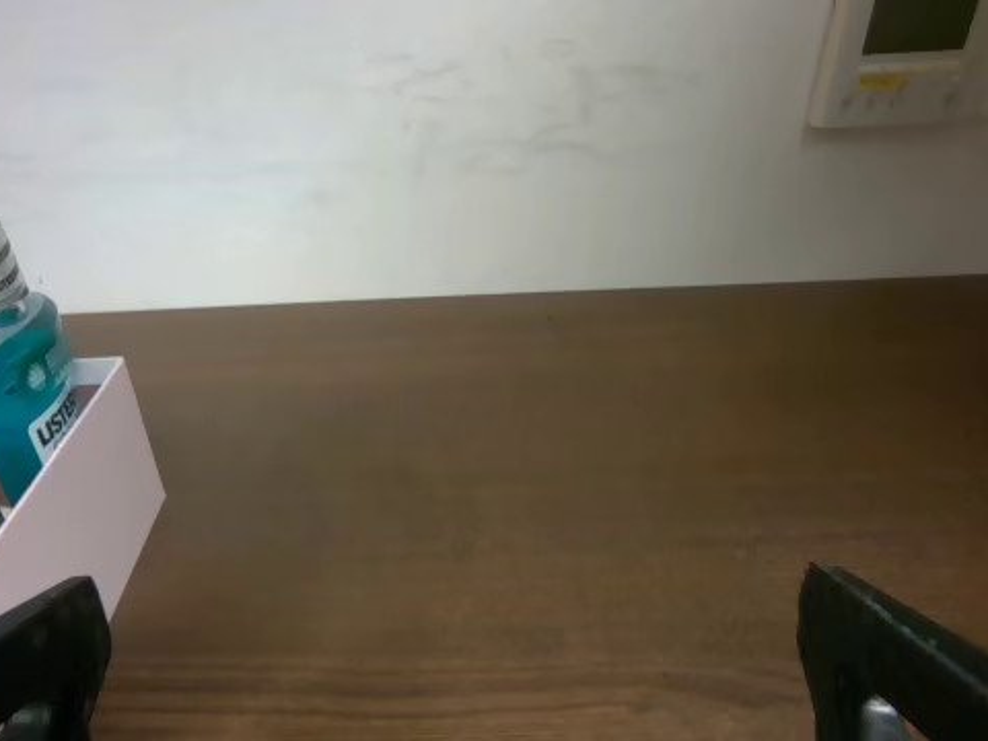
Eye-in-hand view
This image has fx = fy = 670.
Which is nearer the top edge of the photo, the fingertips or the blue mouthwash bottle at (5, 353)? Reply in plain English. The blue mouthwash bottle at (5, 353) is nearer the top of the photo than the fingertips.
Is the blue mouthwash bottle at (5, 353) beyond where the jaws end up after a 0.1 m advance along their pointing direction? Yes.
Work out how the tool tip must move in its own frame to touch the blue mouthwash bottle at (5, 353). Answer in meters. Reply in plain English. The hand-frame displacement from the fingertips to the blue mouthwash bottle at (5, 353) is 0.172 m to the left, 0.035 m down and 0.174 m forward.
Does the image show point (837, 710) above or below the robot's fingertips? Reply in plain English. In the image, point (837, 710) is below the robot's fingertips.
